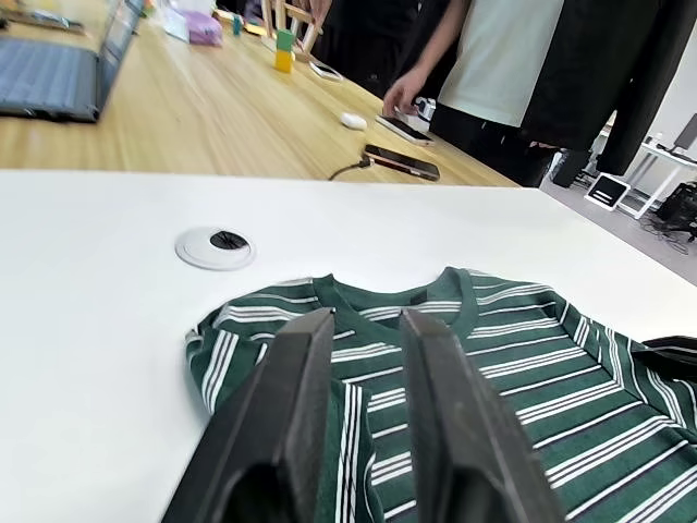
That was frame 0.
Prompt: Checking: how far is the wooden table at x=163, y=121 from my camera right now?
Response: 43 cm.

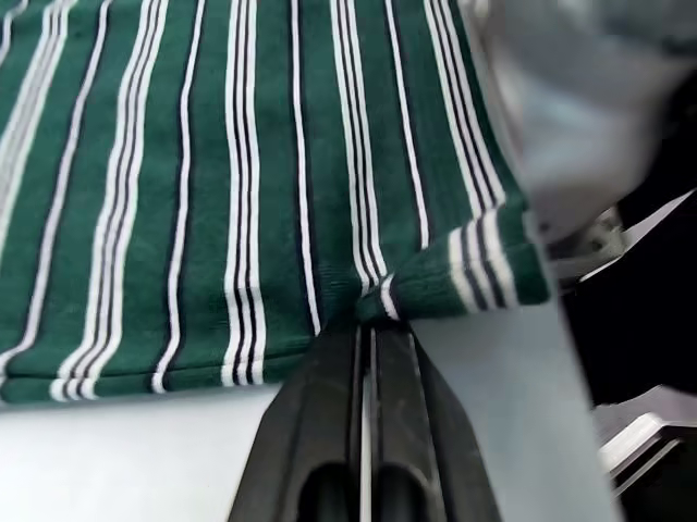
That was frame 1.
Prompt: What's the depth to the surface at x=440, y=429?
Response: 6 cm.

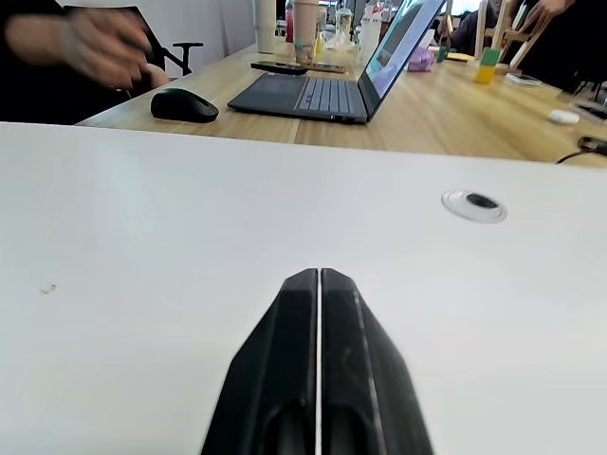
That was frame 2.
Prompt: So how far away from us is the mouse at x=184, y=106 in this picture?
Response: 40 cm.

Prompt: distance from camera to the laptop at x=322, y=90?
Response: 57 cm.

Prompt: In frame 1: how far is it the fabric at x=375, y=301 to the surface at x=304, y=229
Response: 4 cm.

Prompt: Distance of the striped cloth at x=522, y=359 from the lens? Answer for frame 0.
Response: 26 cm.

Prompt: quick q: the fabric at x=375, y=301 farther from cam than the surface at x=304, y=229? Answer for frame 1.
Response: No.

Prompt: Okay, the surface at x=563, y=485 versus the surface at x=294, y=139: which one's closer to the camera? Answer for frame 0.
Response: The surface at x=563, y=485.

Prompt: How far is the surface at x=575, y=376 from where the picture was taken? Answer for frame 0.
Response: 26 cm.

